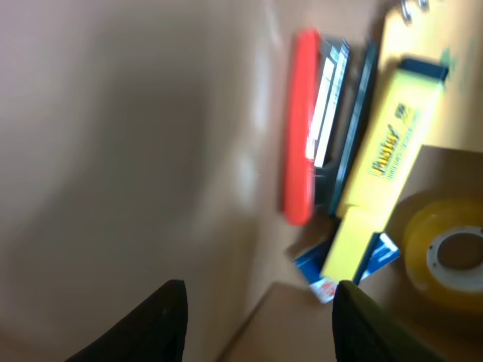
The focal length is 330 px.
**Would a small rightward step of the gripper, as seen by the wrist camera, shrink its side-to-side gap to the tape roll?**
yes

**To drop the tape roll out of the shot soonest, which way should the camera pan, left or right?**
left

